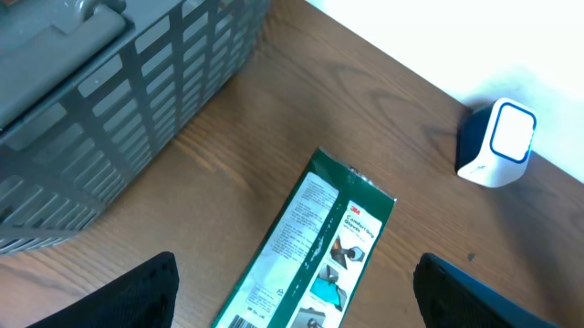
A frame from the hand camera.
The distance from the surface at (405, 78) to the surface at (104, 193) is 49.8 centimeters.
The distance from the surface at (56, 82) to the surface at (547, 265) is 67.5 centimeters.
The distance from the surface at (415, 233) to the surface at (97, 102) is 42.8 centimeters.
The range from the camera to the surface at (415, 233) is 44.3 centimeters.
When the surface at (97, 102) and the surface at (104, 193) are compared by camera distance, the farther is the surface at (104, 193).
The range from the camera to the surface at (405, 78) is 53.8 centimeters.
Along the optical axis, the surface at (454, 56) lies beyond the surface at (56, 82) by 39.5 centimeters.
